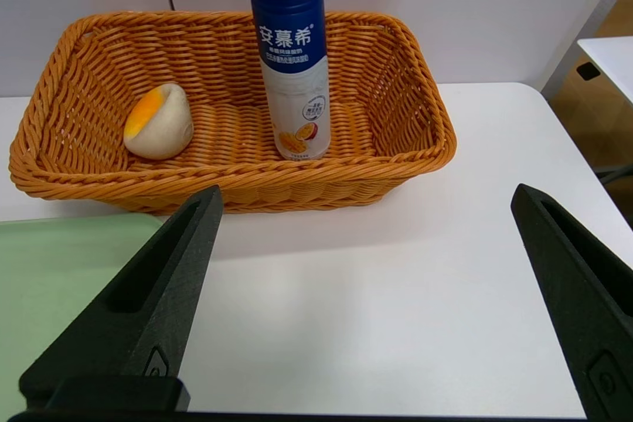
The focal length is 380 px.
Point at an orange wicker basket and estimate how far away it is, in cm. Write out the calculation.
Location: (400, 158)
Edge pixels: (24, 112), (447, 112)
Size in pixels = 447 - 24 = 423 px
Physical size ≈ 30.1 cm
Distance = focal length × physical size / size in pixels = 380 × 30.1 / 423 = 27.0 cm
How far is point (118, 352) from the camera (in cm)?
6.8
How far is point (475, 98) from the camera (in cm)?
46.2
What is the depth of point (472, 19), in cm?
39.7
